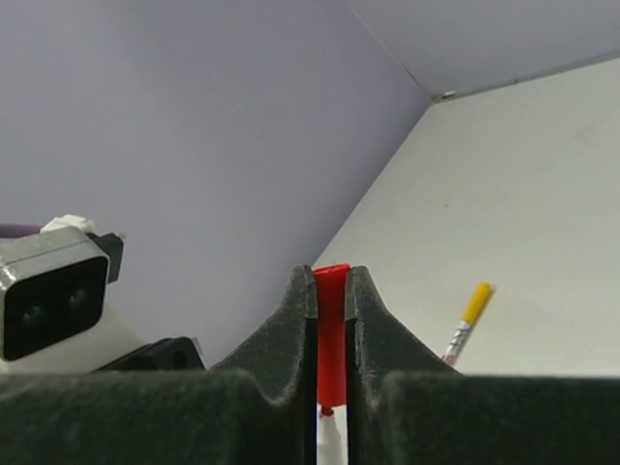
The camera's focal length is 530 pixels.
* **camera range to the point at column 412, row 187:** 73.5 cm.
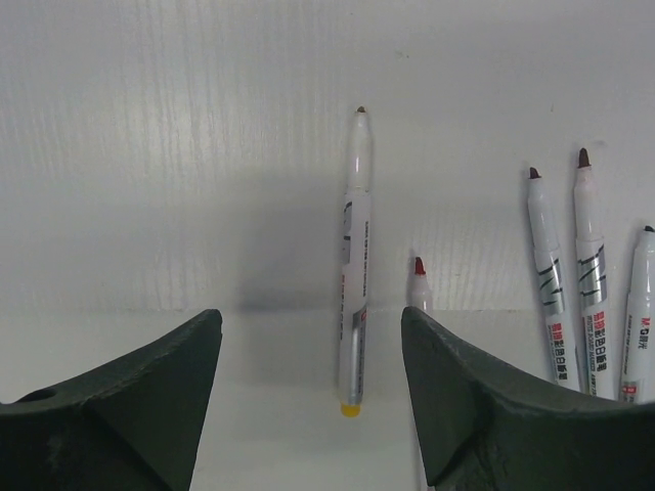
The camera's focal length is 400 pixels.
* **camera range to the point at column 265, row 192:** 15.1 cm.
